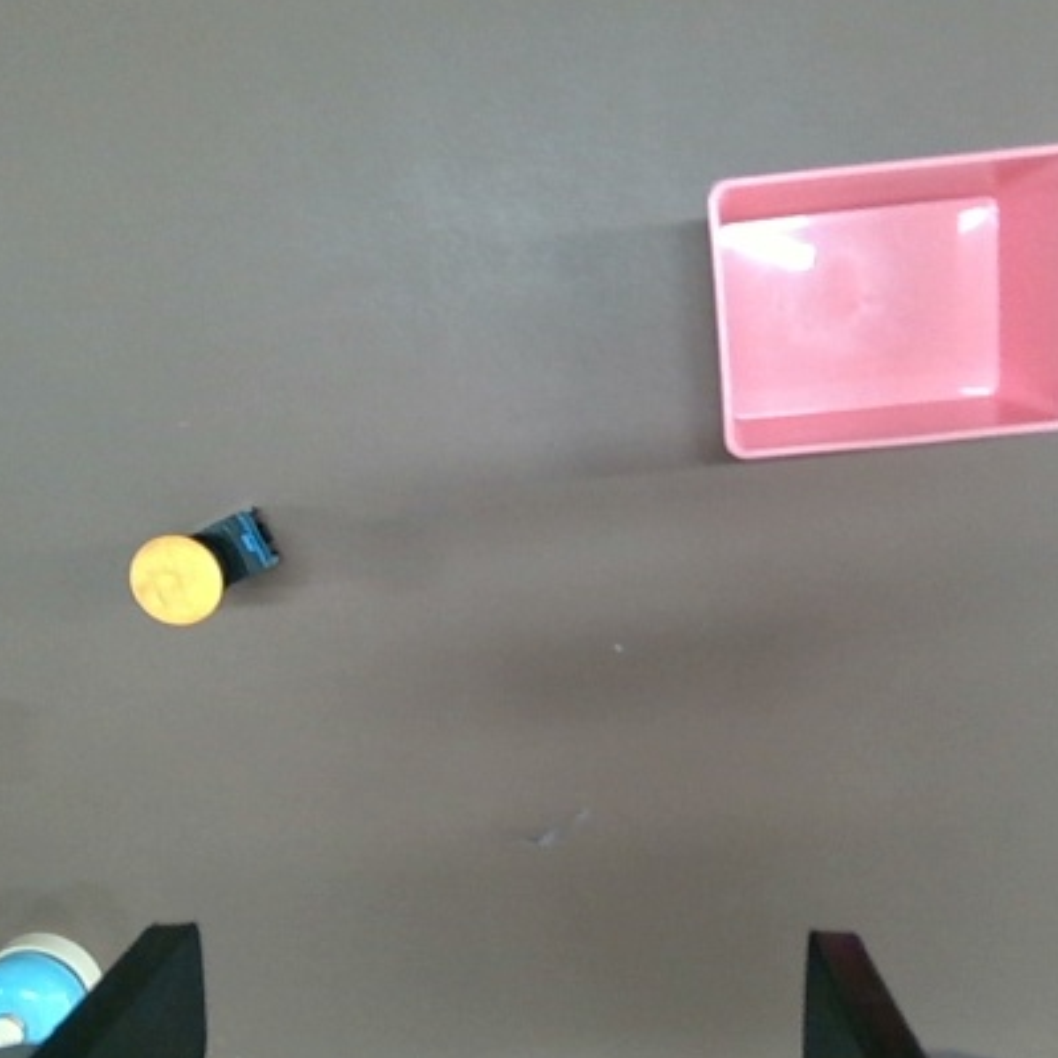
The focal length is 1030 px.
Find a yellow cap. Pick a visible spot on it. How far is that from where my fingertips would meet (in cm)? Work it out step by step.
Where the fingertips would meet: pixel (514, 958), depth ~ 16.4 cm
Yellow cap: pixel (178, 574), depth ~ 42.9 cm
Ahead = object depth - fingertip depth = 42.9 - 16.4 = 26.5 cm
Right of the fingertips ~ -15.8 cm
Down from the fingertips ~ -6.4 cm
Distance = sqrt(ahead**2 + right**2 + down**2) = sqrt(26.5**2 + (-15.8)**2 + (-6.4)**2) = 31.5 cm
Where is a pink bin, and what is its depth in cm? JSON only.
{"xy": [902, 295], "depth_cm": 46.9}
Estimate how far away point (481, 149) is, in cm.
46.2
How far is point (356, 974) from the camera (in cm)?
56.3
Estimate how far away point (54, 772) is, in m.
0.539
